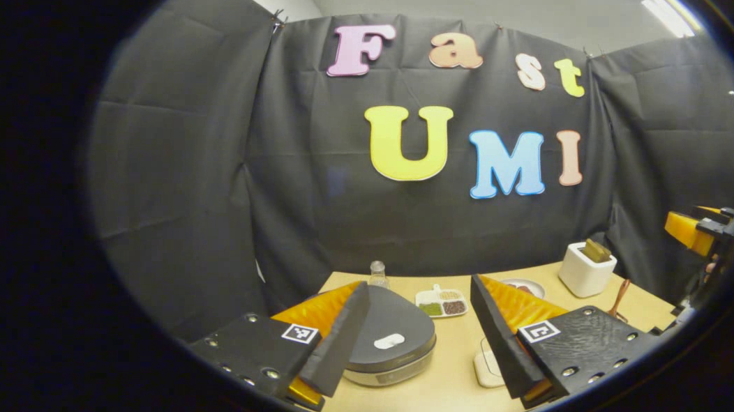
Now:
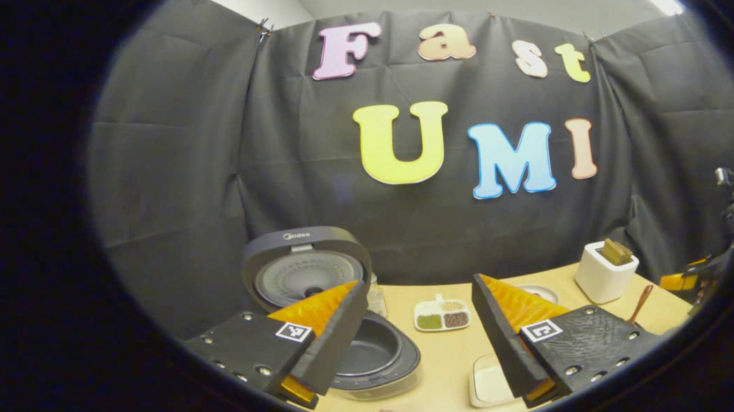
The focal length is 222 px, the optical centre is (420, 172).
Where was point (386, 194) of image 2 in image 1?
[390, 189]
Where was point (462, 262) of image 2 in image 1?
[457, 256]
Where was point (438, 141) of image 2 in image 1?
[443, 144]
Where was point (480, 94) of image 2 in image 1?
[482, 102]
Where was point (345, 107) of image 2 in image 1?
[356, 105]
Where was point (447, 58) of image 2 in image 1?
[456, 66]
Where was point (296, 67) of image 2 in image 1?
[310, 61]
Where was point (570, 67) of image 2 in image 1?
[566, 81]
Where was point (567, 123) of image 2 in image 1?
[558, 134]
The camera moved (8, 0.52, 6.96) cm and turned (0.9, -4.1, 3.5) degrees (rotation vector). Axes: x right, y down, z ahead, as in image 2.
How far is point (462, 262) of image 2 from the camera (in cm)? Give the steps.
Same point in image 1: (457, 256)
Lens distortion: too large to triangulate
Depth ~ 81.0 cm
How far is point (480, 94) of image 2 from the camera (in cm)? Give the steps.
Same point in image 1: (482, 102)
Lens distortion: too large to triangulate
Depth ~ 82.1 cm
